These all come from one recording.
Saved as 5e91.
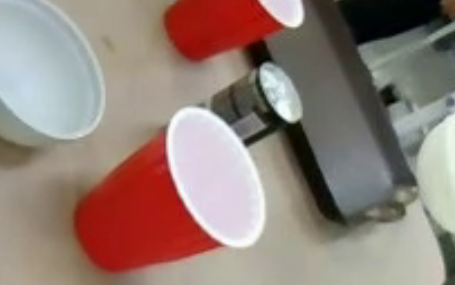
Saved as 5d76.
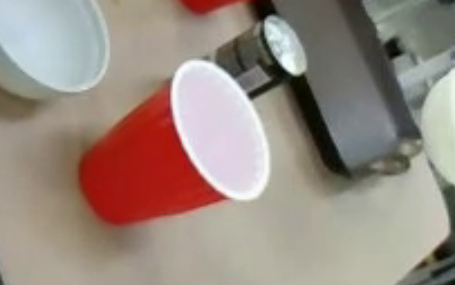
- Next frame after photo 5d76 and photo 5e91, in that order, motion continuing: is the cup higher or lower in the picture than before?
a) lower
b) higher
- a
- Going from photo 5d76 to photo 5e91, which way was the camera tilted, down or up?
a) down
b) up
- b
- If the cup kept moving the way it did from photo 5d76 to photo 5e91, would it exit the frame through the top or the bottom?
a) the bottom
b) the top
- a
